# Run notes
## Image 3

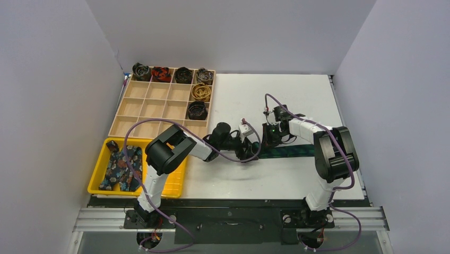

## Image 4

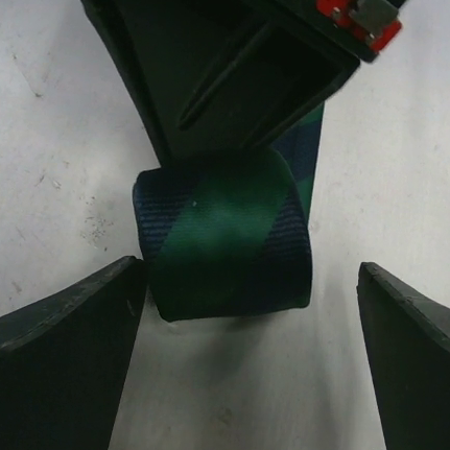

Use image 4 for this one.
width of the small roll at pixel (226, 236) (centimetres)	4.5
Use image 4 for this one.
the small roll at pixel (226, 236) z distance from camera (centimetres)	11.5
